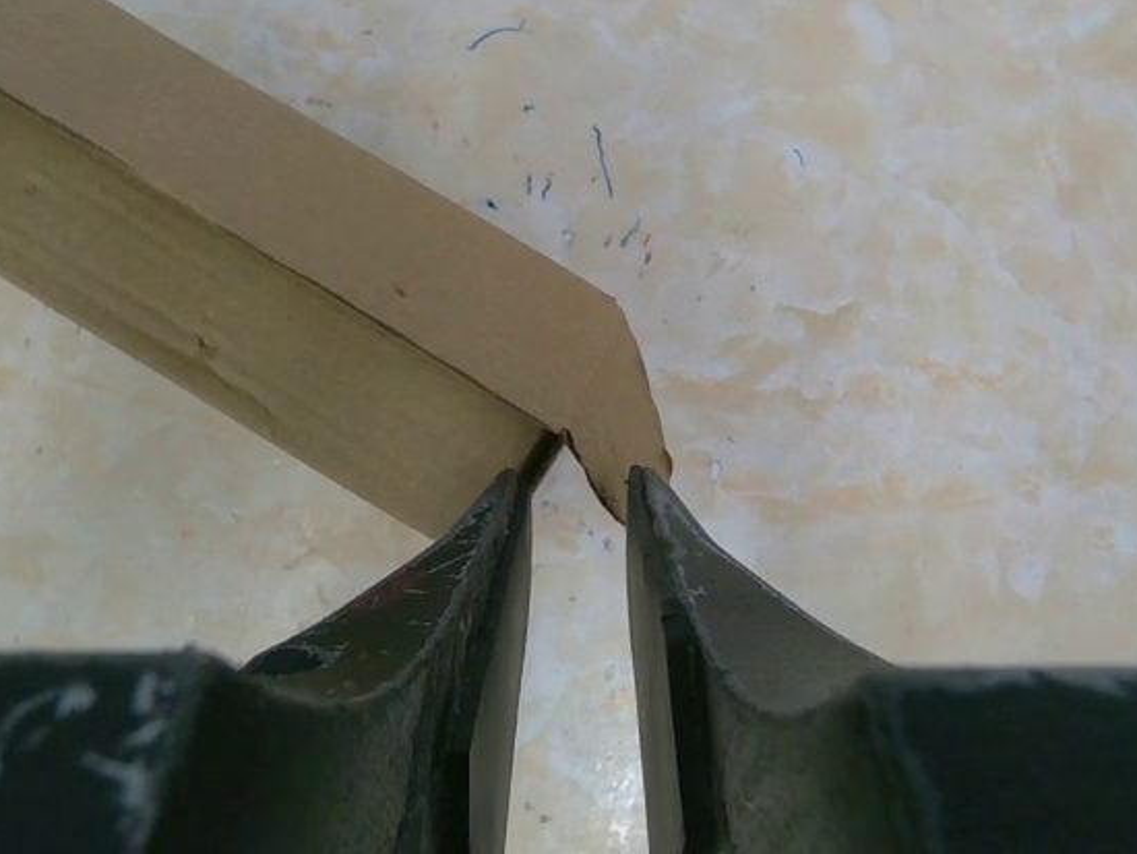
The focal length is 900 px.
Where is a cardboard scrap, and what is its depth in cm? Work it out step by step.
Position in the image: (191, 218)
Endpoints: (100, 334), (245, 86)
Size in the image = √((245 - 100)² + (334 - 86)²) = 287 px
True size ≈ 5.4 cm
Depth = focal length · true size / size in the image = 900 · 5.4 / 287 = 16.9 cm
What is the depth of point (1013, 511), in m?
0.282
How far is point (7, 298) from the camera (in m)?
0.250
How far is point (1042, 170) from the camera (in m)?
0.311
